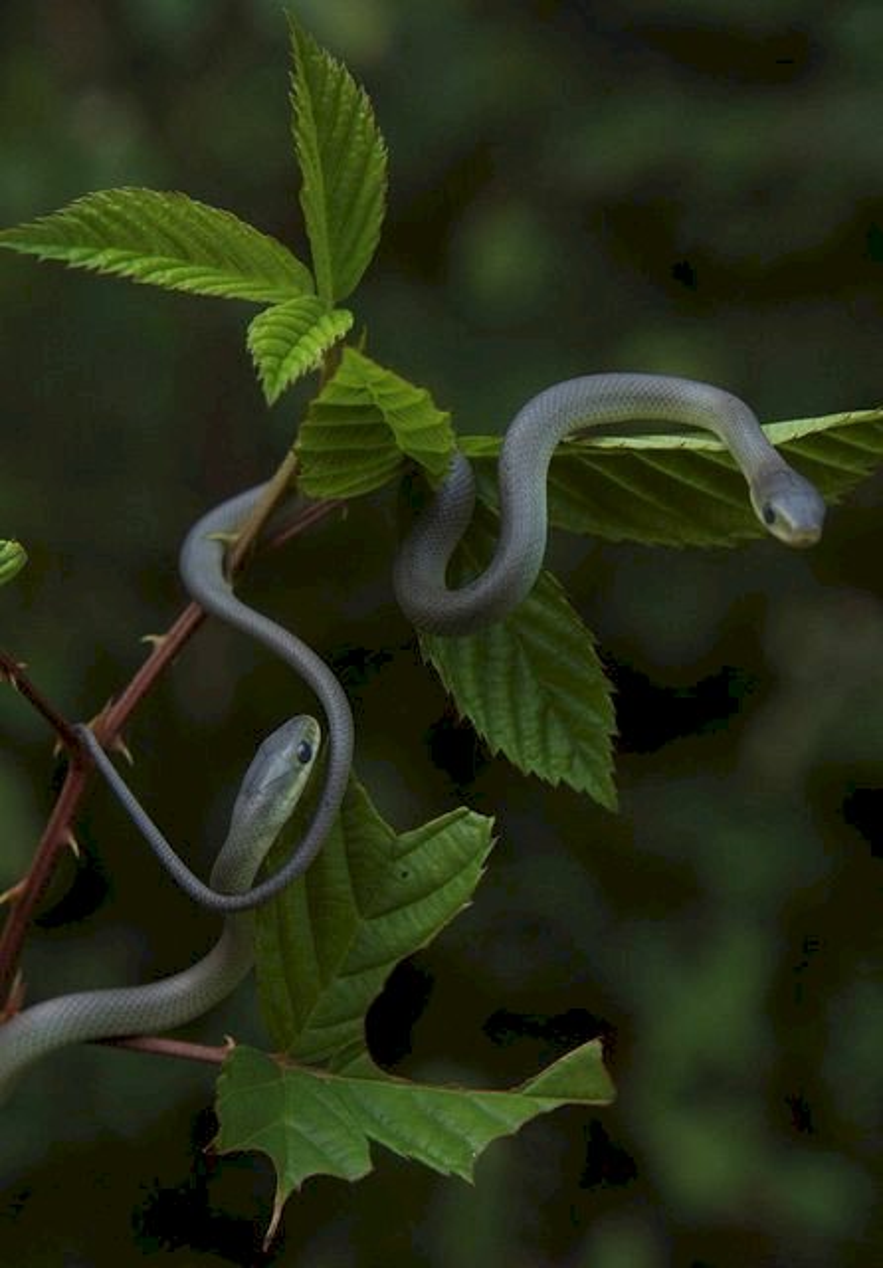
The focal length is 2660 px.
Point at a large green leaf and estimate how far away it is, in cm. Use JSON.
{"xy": [339, 993], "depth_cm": 42.2}
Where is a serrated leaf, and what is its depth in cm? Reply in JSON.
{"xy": [381, 1116], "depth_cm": 41.0}
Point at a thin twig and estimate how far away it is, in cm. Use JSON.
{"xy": [171, 1049], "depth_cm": 40.8}
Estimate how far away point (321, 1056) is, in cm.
42.0
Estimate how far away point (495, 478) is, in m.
0.421
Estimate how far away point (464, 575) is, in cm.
42.7
